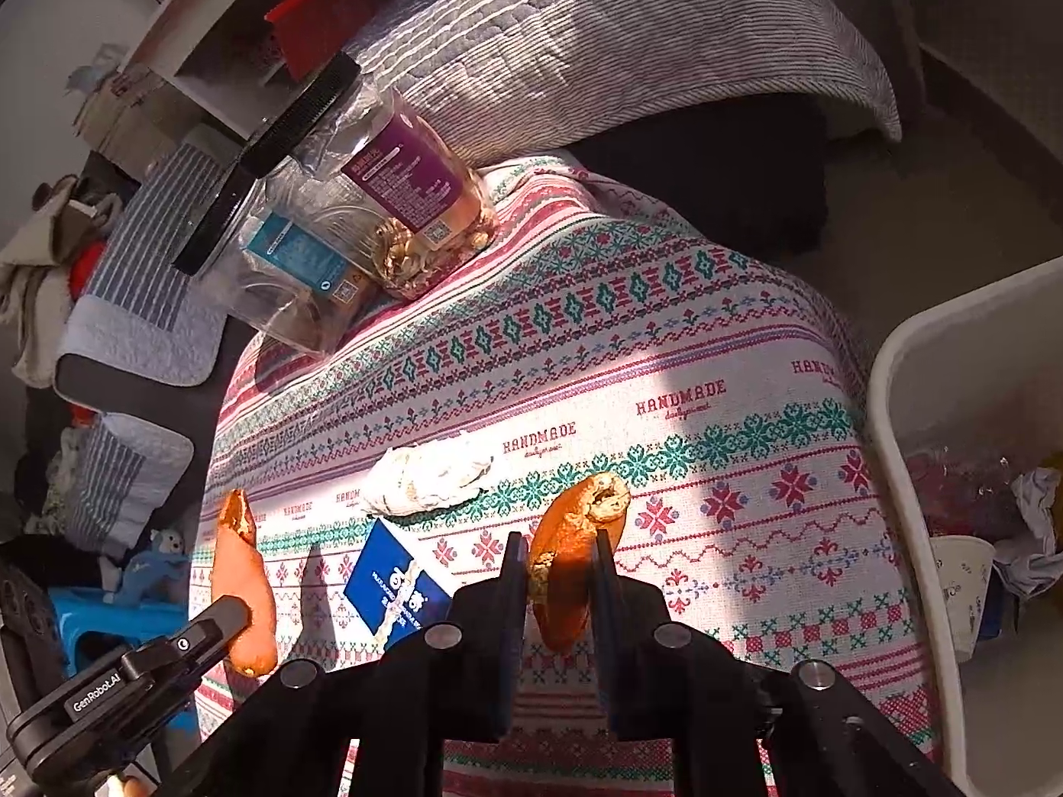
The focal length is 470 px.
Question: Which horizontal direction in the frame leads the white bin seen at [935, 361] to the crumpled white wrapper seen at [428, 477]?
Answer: left

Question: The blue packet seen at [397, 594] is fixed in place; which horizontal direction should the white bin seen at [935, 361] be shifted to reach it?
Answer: left

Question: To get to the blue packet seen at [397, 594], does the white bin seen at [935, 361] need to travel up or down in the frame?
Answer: down

